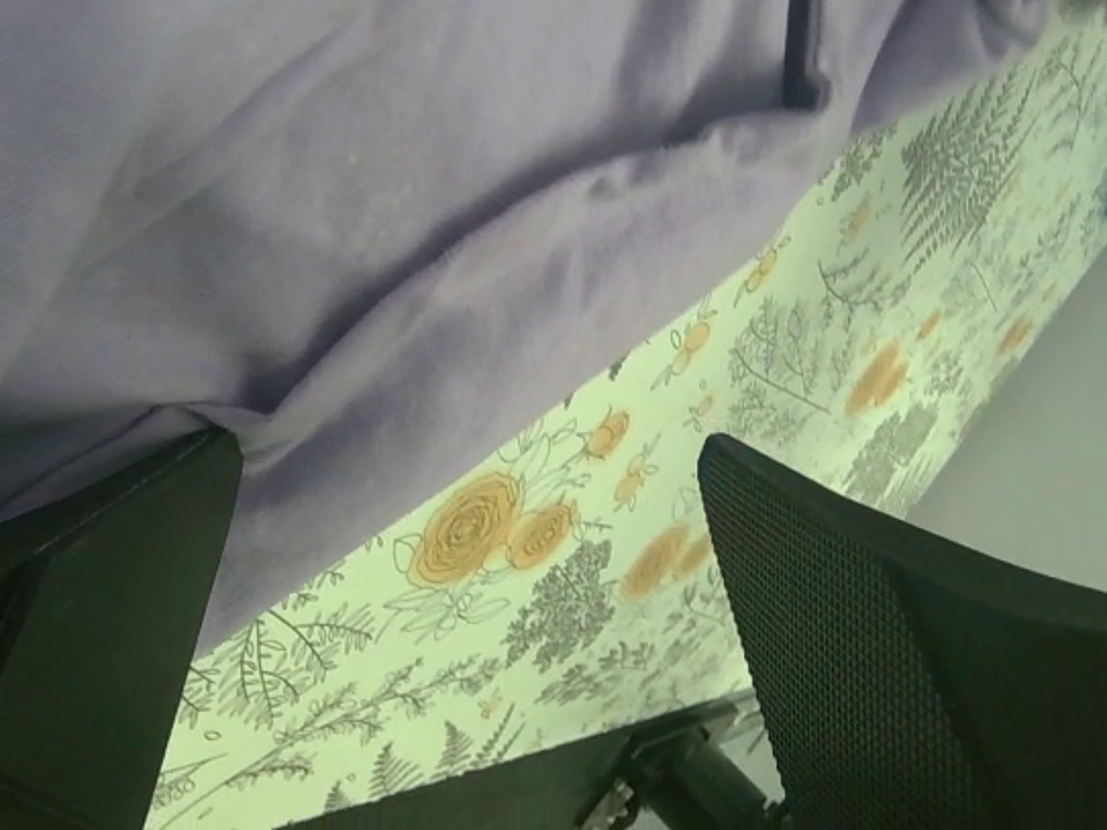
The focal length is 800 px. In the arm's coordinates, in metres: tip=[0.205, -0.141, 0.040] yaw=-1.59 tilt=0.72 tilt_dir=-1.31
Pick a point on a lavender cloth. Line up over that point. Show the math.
Lavender cloth: at (312, 151)
Spot straight below the gripper: (390, 383)
Offset right in the picture ≈ -0.006 m
Offset up in the picture ≈ 0.051 m
Picture right, in the arm's axes = (cos(yaw), sin(yaw)) = (cos(-1.59), sin(-1.59)) = (-0.019, -1.000)
Picture up, in the arm's axes = (-sin(yaw), cos(yaw)) = (1.000, -0.019)
Move = offset right × picture right + offset up × picture up = -0.006 × (-0.019, -1.000) + 0.051 × (1.000, -0.019) = (0.051, 0.005) m
Target = tip + move = (0.205, -0.141) + (0.051, 0.005) = (0.256, -0.136) m
Length of the move = √(0.051² + 0.005²) = 0.051 m
Lined up before moving (within 0.02 m)? 0.051 ≥ 0.02, so no
